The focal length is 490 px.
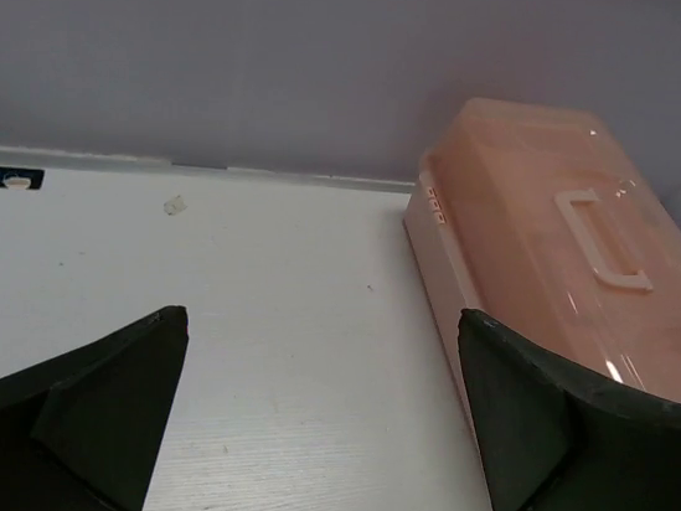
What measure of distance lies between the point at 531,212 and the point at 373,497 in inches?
12.30

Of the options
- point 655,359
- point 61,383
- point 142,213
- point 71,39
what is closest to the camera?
point 61,383

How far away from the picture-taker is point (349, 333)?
1.864 feet

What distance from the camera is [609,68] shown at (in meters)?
0.646

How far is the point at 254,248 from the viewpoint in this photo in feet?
1.983

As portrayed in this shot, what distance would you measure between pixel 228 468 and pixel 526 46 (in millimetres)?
583

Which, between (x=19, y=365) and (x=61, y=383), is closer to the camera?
(x=61, y=383)

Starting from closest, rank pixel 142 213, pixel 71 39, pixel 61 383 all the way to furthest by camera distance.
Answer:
1. pixel 61 383
2. pixel 71 39
3. pixel 142 213

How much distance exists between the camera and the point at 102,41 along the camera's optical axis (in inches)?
20.27

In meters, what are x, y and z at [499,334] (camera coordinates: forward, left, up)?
(0.115, -0.038, -0.019)

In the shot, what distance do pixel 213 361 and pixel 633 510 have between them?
1.580 feet

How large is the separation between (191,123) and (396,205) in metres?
0.302

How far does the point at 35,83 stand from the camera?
1.779 feet

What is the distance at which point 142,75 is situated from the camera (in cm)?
55.5

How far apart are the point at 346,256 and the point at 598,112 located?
0.430 meters

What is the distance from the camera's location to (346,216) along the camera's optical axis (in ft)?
2.221

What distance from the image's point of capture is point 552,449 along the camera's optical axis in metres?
0.082

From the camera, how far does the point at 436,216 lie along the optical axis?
56.2cm

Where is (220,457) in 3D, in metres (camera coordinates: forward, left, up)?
(0.452, 0.113, -0.189)

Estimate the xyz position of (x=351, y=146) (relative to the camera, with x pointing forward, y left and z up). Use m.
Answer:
(0.695, -0.016, 0.154)

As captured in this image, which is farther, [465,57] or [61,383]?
[465,57]

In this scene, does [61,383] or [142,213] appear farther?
[142,213]

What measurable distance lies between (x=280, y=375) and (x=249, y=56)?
35.8cm
